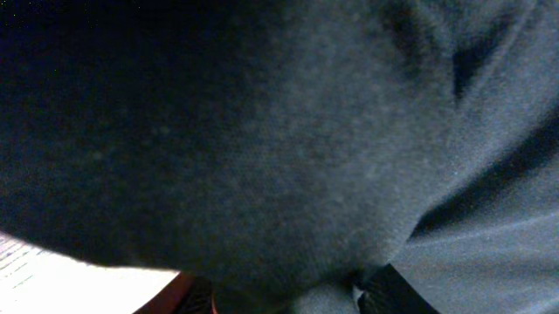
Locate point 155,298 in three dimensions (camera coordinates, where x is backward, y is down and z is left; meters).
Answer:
(-0.061, 0.031, 0.026)

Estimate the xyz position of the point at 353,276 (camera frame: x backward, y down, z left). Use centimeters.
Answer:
(-7.3, 3.1, -2.0)

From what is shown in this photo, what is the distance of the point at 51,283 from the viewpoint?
3.67 inches

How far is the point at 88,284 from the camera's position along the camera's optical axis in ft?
0.319

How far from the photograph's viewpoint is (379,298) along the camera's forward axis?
2.65 inches

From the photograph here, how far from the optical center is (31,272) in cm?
8.9

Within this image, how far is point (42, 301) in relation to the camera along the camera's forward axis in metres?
0.096

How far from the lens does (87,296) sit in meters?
0.100

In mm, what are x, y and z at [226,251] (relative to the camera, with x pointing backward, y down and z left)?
(-65, 22, 12)

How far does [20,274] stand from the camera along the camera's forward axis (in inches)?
3.49

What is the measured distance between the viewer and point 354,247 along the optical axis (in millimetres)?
70

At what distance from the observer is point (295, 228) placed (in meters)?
0.065
